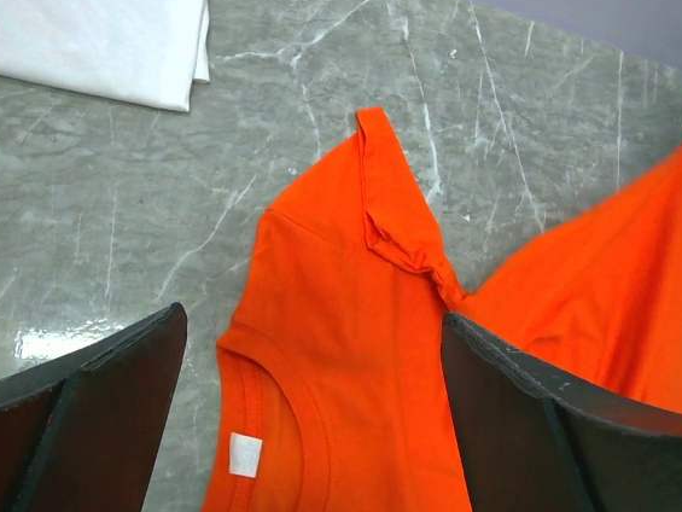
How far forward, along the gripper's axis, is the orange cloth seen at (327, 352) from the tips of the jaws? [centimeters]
around 10.1 cm

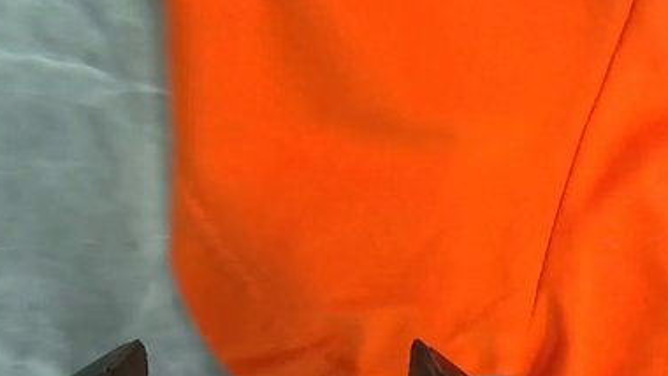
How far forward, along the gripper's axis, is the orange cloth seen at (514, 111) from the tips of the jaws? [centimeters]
around 6.1 cm

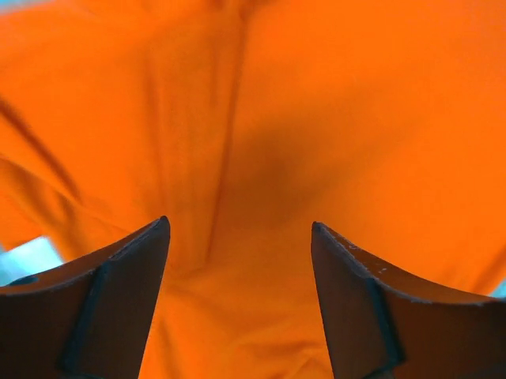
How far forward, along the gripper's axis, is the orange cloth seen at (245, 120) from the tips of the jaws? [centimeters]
around 9.0 cm

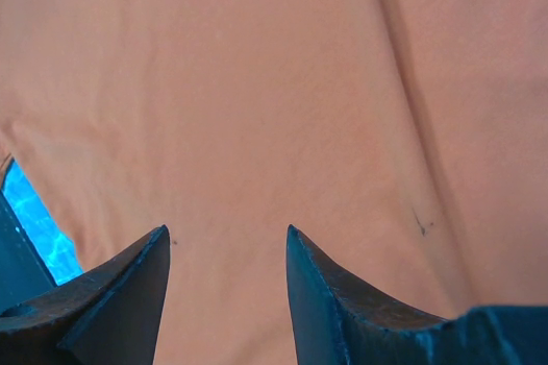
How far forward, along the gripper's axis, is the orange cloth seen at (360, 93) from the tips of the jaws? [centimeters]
around 10.6 cm

